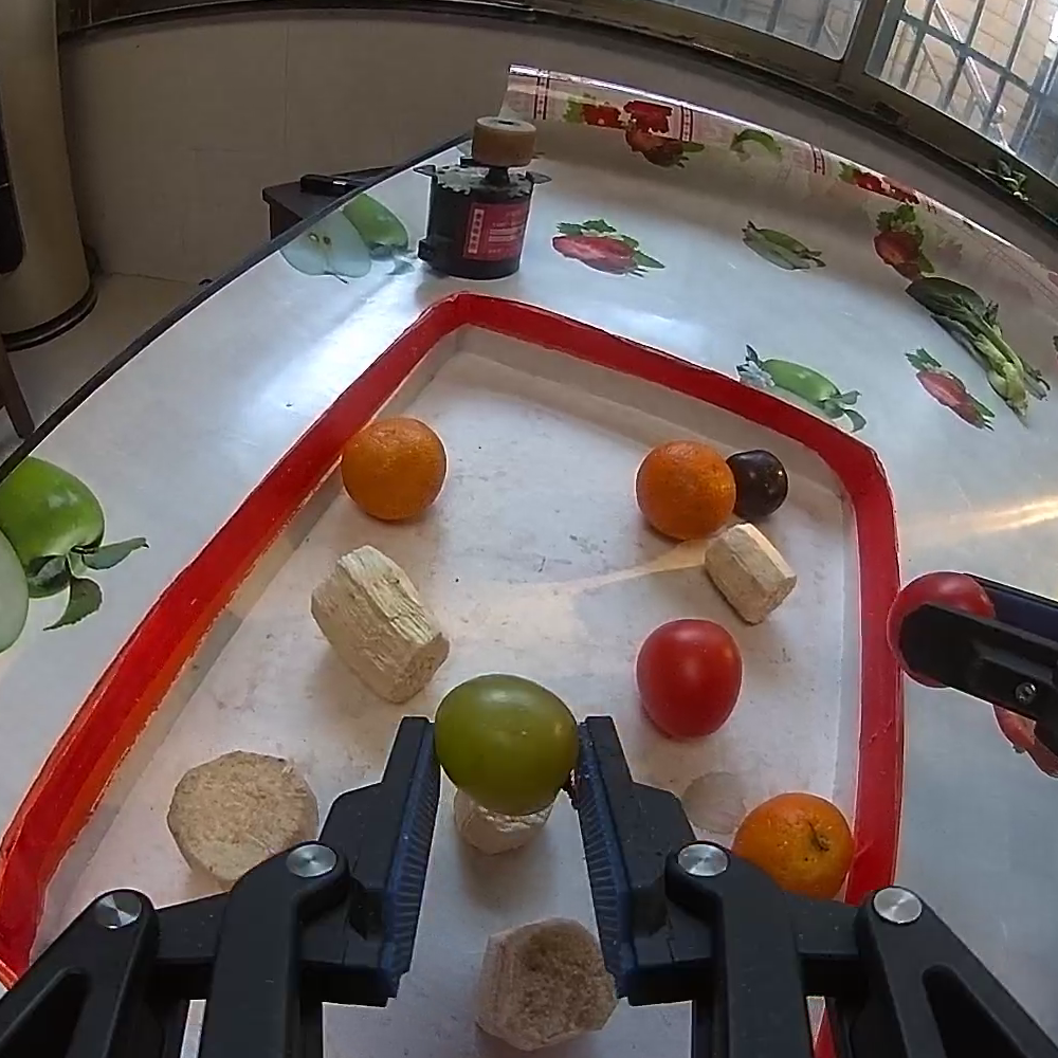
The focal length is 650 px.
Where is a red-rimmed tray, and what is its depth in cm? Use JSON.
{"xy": [876, 552], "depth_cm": 22.9}
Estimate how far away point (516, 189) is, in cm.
31.7
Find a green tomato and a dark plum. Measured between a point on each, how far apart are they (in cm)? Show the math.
Green tomato: at (506, 737), depth ≈ 11.2 cm
Dark plum: at (756, 484), depth ≈ 23.7 cm
Gap in the image plane ≈ 11.6 cm
Depth gap = 23.7 - 11.2 = 12.5 cm
Straight-line distance = √(gap in the image plane² + depth gap²) = √(11.6² + 12.5²) = 17.1 cm
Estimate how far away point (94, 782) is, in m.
0.138
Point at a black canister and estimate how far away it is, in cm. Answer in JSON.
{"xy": [479, 214], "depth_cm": 31.6}
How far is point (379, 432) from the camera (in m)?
0.210
